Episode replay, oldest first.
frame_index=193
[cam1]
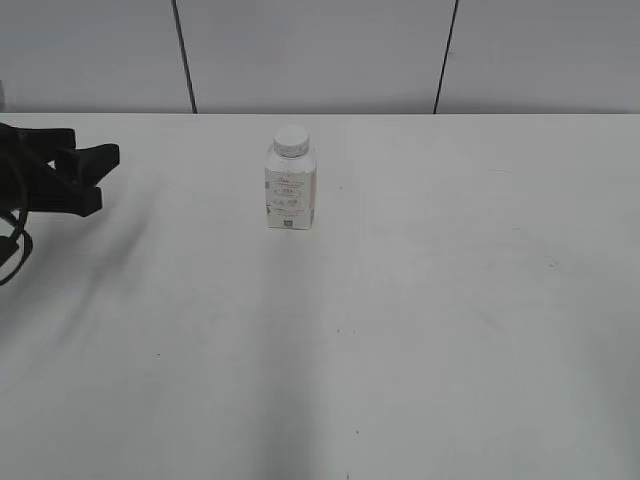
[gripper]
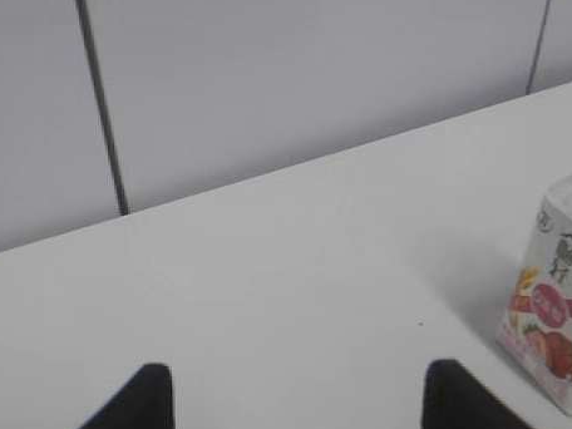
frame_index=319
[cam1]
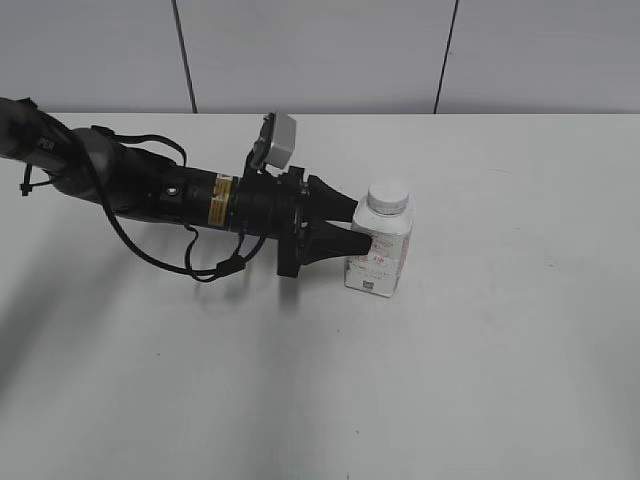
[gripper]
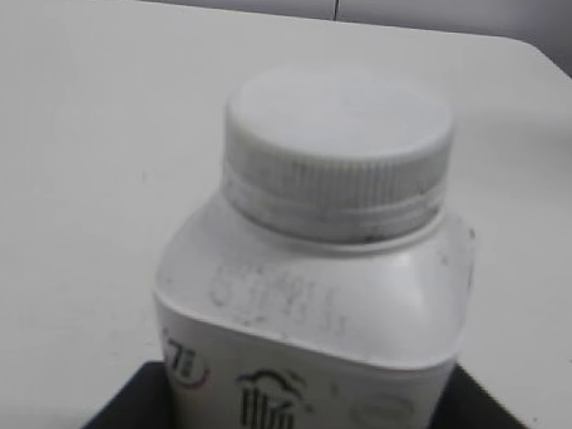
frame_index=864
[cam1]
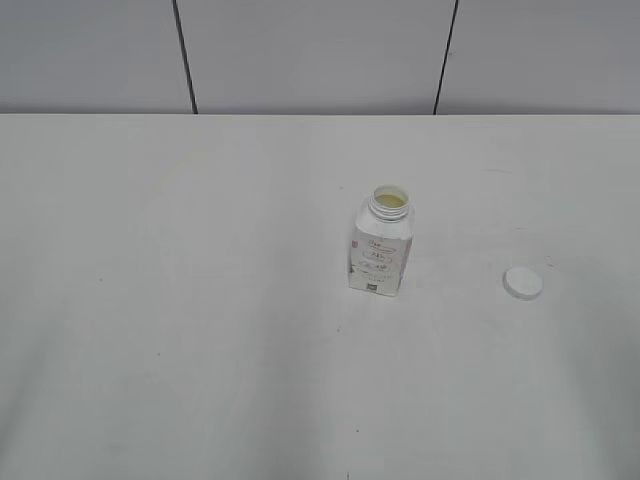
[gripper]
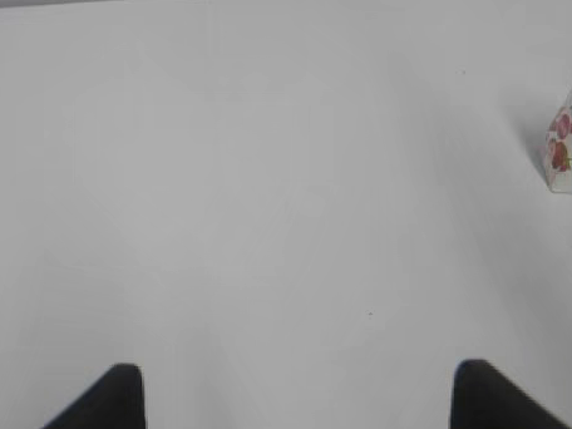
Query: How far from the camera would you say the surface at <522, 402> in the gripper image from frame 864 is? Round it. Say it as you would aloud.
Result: Ten centimetres
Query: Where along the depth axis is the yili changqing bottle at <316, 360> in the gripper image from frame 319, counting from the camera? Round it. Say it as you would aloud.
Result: Eight centimetres
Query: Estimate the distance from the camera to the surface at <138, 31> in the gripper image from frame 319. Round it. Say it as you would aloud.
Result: Forty-seven centimetres
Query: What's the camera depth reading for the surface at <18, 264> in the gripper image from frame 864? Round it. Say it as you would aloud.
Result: Thirty-nine centimetres
